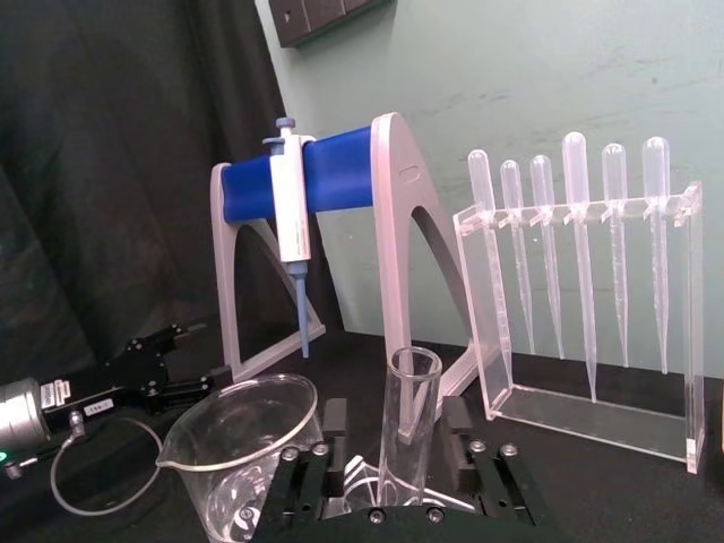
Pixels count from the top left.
Query: what is distance of pixel (x=210, y=508) to the camera
Result: ~24.1cm
Query: How far is pixel (x=33, y=289) from where the picture was taken?
Result: ~70.2cm
Query: depth of pixel (x=365, y=135)
Result: ~38.4cm
Query: Which lies at the greater depth: pixel (x=395, y=43) or pixel (x=658, y=459)?
Result: Pixel (x=395, y=43)
Query: which one is more distant pixel (x=473, y=482) or pixel (x=19, y=468)
Result: Pixel (x=19, y=468)
